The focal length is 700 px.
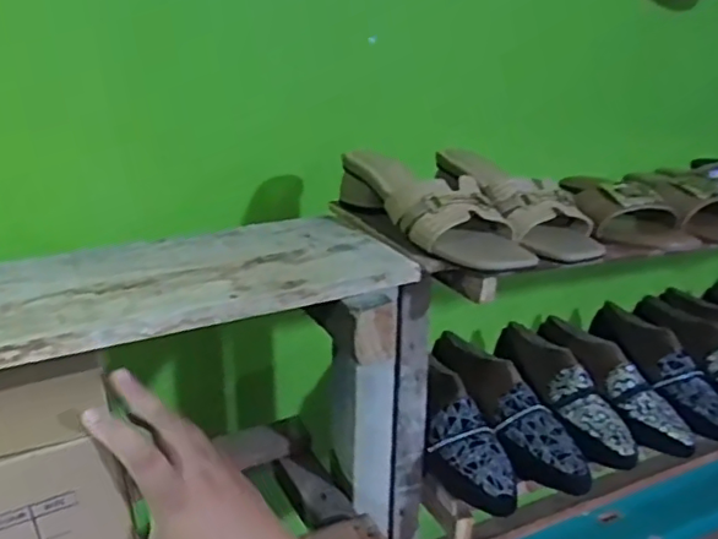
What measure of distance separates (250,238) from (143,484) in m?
0.26

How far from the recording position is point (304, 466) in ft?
2.41

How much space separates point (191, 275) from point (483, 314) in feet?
2.21

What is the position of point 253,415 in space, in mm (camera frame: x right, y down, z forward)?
(-141, 195, 935)

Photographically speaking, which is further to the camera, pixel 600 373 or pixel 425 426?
pixel 600 373

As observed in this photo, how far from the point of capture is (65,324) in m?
0.47

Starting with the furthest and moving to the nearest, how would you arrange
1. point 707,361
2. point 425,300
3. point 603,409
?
1. point 707,361
2. point 603,409
3. point 425,300

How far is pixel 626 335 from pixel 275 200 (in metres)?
0.52

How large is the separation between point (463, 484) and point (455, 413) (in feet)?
0.25

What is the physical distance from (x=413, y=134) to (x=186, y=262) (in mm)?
344

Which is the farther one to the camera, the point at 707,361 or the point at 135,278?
the point at 707,361

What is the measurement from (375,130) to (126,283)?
399mm

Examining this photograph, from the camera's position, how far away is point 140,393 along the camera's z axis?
471 mm

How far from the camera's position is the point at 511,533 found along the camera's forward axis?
1.01m

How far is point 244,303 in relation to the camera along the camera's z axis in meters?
0.51

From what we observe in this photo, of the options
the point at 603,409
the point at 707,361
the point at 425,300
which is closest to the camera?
the point at 425,300

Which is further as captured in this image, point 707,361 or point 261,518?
point 707,361

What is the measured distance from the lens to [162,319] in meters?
0.48

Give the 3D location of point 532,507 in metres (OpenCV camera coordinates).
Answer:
(0.258, 0.355, 1.045)

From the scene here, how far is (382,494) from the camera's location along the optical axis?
70.7 centimetres

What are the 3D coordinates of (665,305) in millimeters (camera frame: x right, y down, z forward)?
(436, 51, 996)

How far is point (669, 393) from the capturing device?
883 millimetres

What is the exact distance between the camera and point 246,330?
0.91 metres
